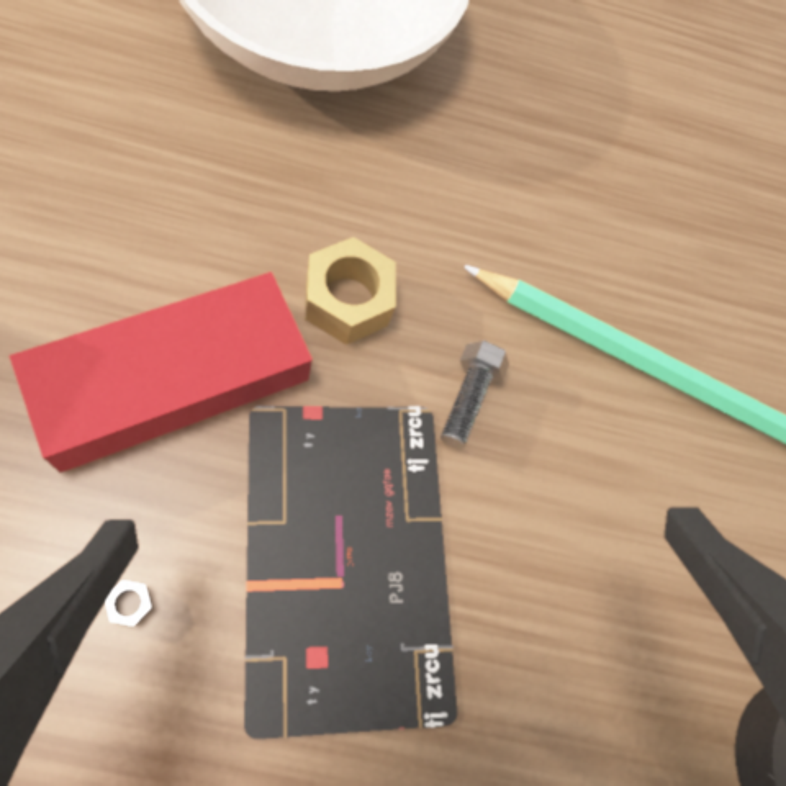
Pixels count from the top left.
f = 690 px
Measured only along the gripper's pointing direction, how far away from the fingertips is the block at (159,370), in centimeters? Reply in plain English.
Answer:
In the pointing direction, the distance still to close between the jaws and the block at (159,370) is 5.3 centimeters.
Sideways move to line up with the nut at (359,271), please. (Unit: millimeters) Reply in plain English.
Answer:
The left-right offset of the nut at (359,271) with respect to the end effector is 11 millimeters to the left.
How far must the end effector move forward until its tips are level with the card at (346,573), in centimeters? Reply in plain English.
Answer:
To be level with the card at (346,573), the gripper must still advance 3.9 centimeters.
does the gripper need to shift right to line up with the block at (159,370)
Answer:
nope
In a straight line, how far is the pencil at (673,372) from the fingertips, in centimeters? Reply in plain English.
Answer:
Measured from the fingertips, the pencil at (673,372) is 12.4 centimeters away.
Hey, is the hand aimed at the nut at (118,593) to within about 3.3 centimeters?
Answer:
nope
